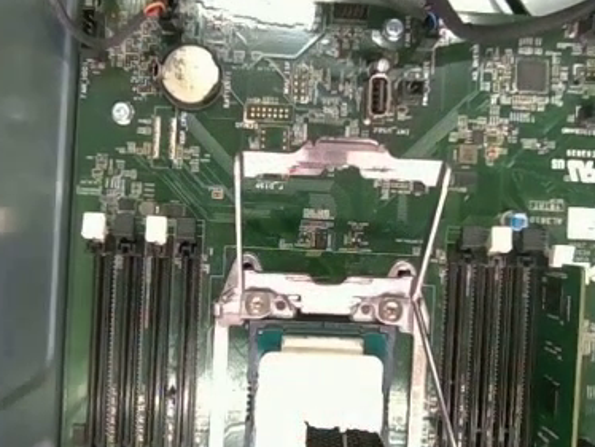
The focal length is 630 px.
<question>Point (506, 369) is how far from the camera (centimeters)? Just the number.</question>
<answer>22.6</answer>
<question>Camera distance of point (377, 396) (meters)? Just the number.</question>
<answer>0.220</answer>
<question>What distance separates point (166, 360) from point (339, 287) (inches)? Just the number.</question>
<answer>2.6</answer>
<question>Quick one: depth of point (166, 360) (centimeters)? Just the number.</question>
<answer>22.4</answer>
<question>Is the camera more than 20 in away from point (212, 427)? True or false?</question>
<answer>False</answer>
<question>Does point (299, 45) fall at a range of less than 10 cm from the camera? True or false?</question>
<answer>False</answer>
